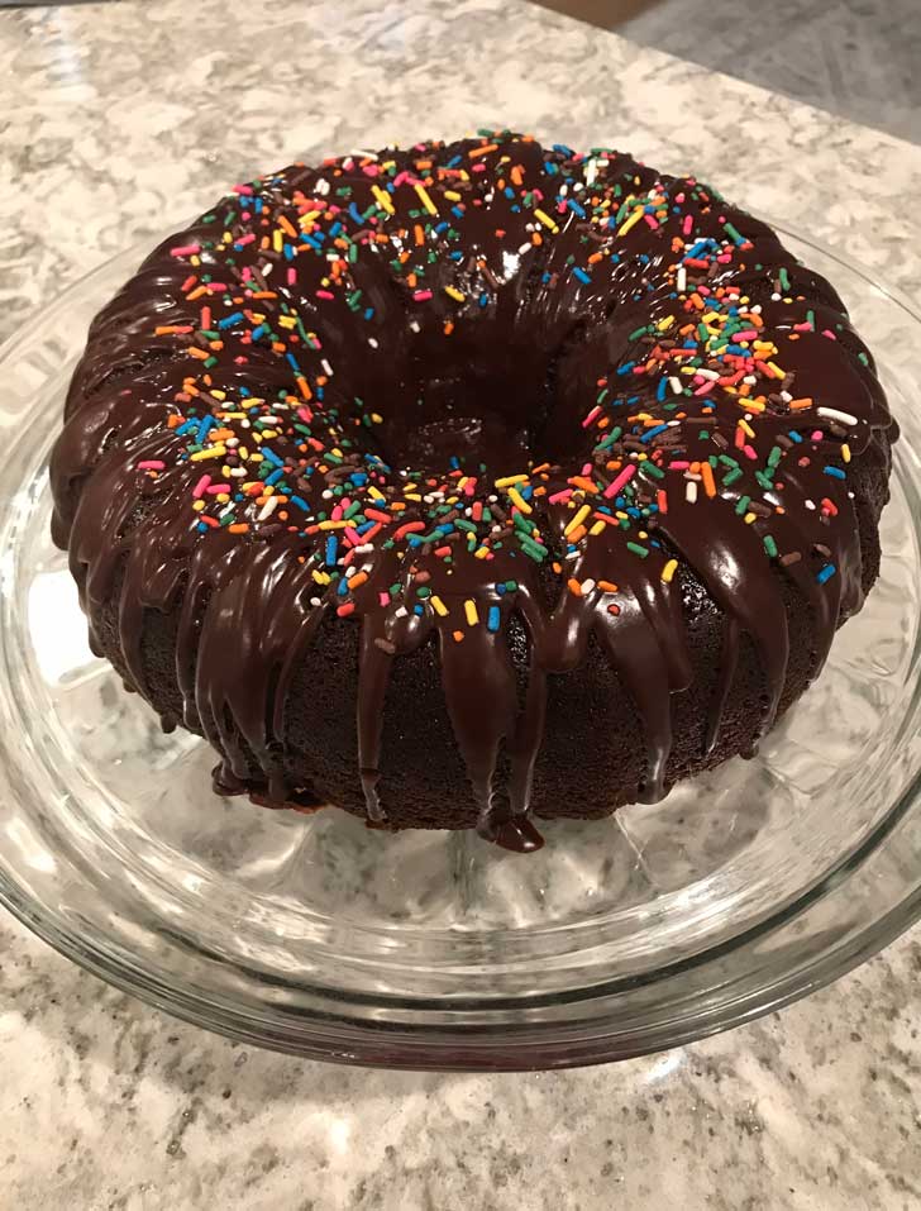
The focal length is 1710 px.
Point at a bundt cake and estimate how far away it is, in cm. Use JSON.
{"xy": [468, 486], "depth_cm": 51.8}
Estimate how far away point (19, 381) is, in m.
0.635
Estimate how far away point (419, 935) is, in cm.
51.6
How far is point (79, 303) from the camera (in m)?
0.658
